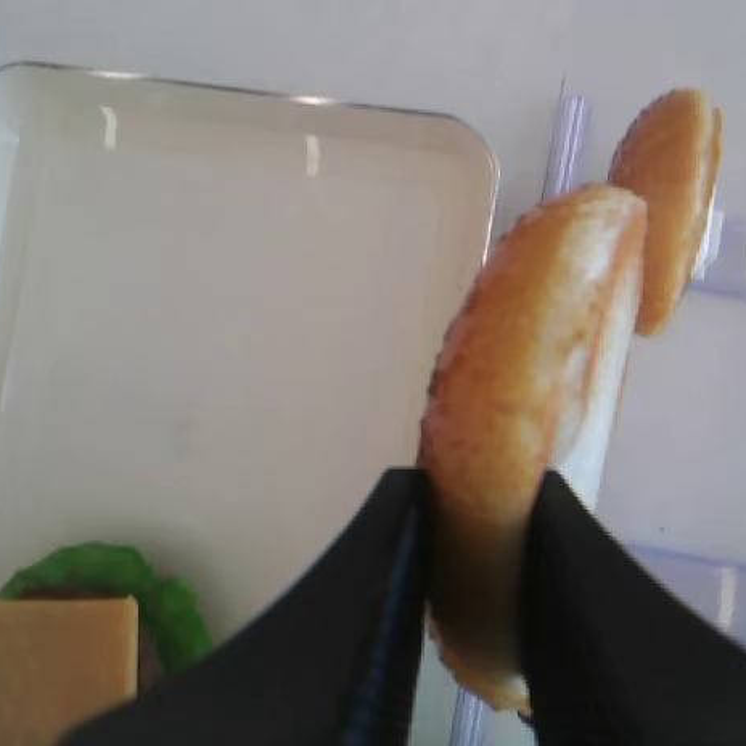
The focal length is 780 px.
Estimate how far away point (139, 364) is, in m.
0.374
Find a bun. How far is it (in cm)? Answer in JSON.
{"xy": [528, 373], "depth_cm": 10.8}
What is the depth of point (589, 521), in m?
0.099
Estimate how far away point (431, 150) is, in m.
0.361
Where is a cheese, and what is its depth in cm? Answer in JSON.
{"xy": [42, 666], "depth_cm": 32.1}
